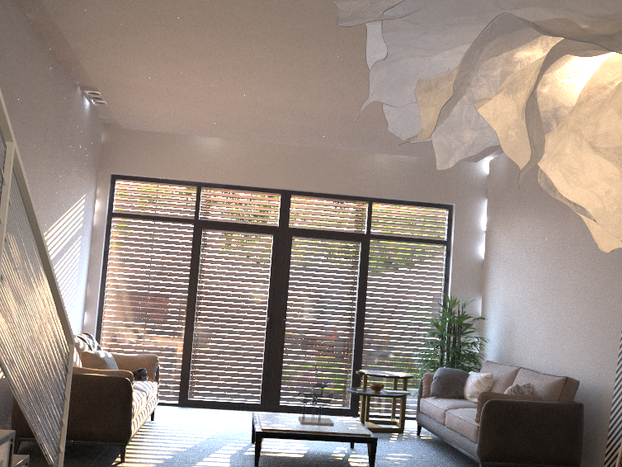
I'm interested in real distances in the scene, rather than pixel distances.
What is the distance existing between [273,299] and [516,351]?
3141 mm

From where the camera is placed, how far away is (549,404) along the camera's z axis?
6.28 m

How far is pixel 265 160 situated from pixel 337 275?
5.90 feet

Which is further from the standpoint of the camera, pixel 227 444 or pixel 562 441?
pixel 227 444

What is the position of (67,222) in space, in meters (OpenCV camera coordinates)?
(-2.63, -0.12, 7.90)

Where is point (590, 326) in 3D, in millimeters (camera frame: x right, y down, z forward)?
(2585, 860, 6719)

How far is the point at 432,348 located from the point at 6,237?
764 centimetres

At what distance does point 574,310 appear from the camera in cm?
706

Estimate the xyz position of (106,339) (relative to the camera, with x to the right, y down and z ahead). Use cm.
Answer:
(-262, 136, 936)

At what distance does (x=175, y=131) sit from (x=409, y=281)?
144 inches

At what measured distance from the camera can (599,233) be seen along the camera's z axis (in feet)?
4.34

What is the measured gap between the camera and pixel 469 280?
976 cm

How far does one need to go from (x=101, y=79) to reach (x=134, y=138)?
2350mm

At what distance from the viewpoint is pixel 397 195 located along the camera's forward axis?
32.1ft

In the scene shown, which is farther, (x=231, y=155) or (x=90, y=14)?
(x=231, y=155)

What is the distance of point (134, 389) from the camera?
7.07 meters

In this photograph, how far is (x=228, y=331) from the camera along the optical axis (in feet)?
31.3

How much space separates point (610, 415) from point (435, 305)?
3.78 metres

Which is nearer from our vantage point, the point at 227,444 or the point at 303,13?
the point at 303,13

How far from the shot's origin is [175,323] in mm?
9471

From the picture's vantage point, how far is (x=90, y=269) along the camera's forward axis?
9258mm

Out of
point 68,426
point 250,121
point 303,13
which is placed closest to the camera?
point 303,13

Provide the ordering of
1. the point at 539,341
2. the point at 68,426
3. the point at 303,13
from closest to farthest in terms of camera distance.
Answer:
the point at 303,13
the point at 68,426
the point at 539,341
